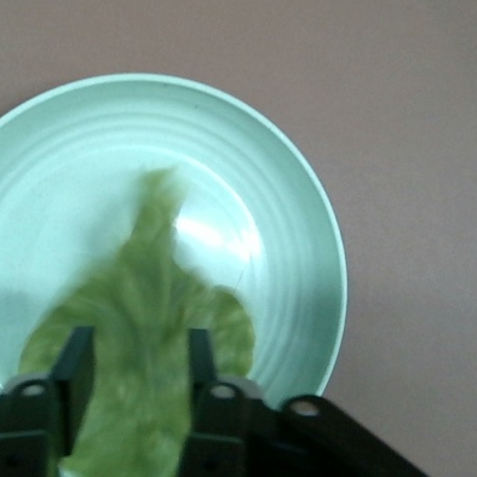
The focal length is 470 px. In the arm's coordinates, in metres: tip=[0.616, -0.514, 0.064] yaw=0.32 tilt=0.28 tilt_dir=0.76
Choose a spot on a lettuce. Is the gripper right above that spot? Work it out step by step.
Lettuce: at (142, 296)
Where the gripper would land: (121, 334)
Offset right in the image ≈ 0.011 m
Offset up in the image ≈ 0.016 m
Image right, in the arm's axes = (cos(yaw), sin(yaw)) = (cos(0.32), sin(0.32)) = (0.949, 0.315)
Image up, in the arm's axes = (-sin(yaw), cos(yaw)) = (-0.315, 0.949)
Move = offset right × image right + offset up × image up = 0.011 × (0.949, 0.315) + 0.016 × (-0.315, 0.949) = (0.005, 0.019) m
Goal = tip + move = (0.616, -0.514) + (0.005, 0.019) = (0.621, -0.495) m
Distance to move = √(0.005² + 0.019²) = 0.01965 m
Lined up (within 0.02 m)? 0.01965 < 0.02, so yes
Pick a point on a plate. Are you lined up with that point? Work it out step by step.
Plate: at (10, 211)
Where the gripper would land: (121, 334)
Offset right in the image ≈ -0.049 m
Offset up in the image ≈ 0.056 m
Image right, in the arm's axes = (cos(yaw), sin(yaw)) = (cos(0.32), sin(0.32)) = (0.949, 0.315)
Image up, in the arm's axes = (-sin(yaw), cos(yaw)) = (-0.315, 0.949)
Move = offset right × image right + offset up × image up = -0.049 × (0.949, 0.315) + 0.056 × (-0.315, 0.949) = (-0.064, 0.038) m
Goal = tip + move = (0.616, -0.514) + (-0.064, 0.038) = (0.552, -0.476) m
Distance to move = √((-0.064)² + 0.038²) = 0.074 m
Lined up (within 0.02 m)? 0.074 ≥ 0.02, so no
